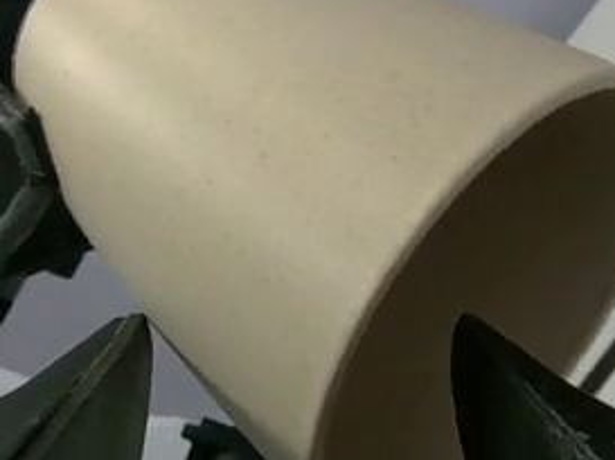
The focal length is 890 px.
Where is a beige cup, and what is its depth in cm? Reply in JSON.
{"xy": [321, 158], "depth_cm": 10.8}
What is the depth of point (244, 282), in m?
0.11
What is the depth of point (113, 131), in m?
0.13
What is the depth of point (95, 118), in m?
0.14
